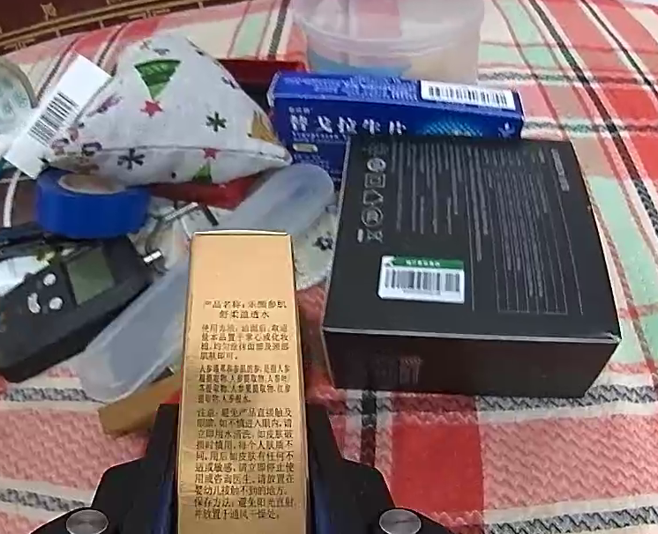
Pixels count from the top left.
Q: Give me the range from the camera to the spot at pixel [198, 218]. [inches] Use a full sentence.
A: From the lens, the spot at pixel [198, 218] is about 10.3 in away.
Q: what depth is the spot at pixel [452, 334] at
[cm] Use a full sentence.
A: Measured from the camera, the spot at pixel [452, 334] is 16.4 cm away.
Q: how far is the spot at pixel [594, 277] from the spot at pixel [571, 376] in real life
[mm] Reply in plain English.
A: Straight-line distance, the spot at pixel [571, 376] to the spot at pixel [594, 277]: 35 mm.
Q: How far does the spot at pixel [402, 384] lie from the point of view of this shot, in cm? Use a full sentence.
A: The spot at pixel [402, 384] lies at roughly 19.2 cm from the camera.
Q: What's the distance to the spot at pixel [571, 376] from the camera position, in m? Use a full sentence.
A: Seen from the camera, the spot at pixel [571, 376] lies at a depth of 0.175 m.
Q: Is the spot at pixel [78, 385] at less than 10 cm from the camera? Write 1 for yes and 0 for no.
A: 0
